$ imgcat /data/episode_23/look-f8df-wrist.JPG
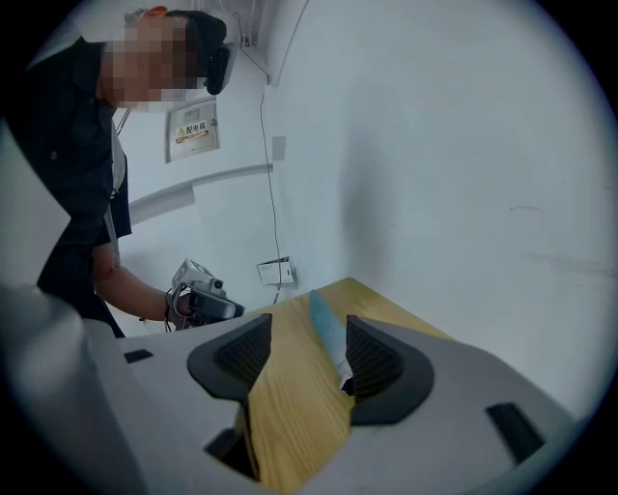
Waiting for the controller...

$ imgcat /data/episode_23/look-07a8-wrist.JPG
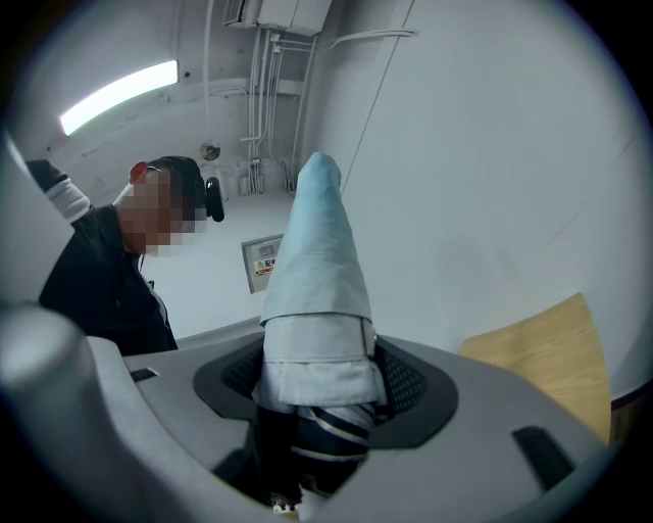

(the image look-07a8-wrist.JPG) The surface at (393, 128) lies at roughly 28 in from the camera.
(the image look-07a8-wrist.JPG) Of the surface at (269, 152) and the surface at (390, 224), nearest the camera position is the surface at (390, 224).
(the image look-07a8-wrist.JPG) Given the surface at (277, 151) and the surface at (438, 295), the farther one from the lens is the surface at (277, 151).
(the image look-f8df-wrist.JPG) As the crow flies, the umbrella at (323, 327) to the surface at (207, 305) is 11 in.
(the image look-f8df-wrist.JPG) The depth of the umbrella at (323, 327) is 13 in.
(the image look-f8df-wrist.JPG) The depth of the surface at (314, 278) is 40 in.
